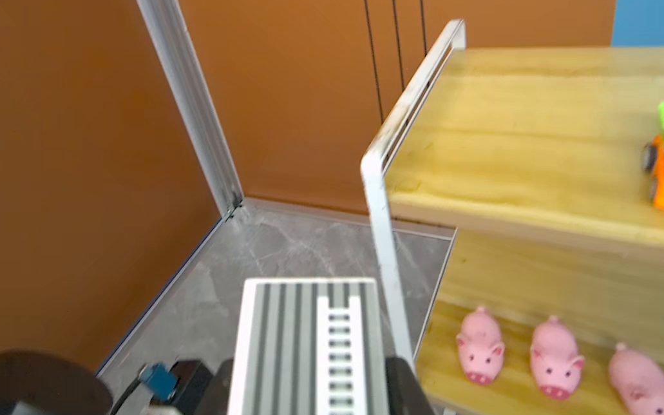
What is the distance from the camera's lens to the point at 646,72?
289 mm

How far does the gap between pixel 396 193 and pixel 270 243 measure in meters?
0.522

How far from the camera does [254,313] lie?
0.085 meters

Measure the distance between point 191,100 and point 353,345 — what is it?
732mm

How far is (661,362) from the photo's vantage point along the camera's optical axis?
0.336m

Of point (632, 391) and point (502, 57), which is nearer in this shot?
point (632, 391)

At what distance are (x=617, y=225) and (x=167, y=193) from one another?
67.3 centimetres

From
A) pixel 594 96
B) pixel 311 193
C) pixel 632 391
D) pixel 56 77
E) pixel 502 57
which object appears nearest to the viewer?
pixel 594 96

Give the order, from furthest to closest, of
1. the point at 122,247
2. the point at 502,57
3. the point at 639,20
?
the point at 122,247, the point at 639,20, the point at 502,57

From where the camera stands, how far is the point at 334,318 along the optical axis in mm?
84

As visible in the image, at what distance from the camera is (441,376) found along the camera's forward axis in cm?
35.8

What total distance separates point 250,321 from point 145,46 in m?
0.681

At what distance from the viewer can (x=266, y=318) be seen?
84 millimetres

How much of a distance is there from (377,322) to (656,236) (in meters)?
0.172

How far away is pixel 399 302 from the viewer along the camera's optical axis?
11.60 inches

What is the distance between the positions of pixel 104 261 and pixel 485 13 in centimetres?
61.5

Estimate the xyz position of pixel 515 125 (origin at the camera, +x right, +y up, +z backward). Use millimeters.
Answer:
(115, 50, -274)

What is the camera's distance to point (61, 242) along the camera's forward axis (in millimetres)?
588

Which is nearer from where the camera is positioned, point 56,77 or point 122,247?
point 56,77

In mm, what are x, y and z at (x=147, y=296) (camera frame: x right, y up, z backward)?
(-304, -132, -733)

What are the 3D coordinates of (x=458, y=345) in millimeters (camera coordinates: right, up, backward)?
(100, -99, -374)

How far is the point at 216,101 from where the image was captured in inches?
29.77

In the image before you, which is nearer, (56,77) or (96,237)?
(56,77)
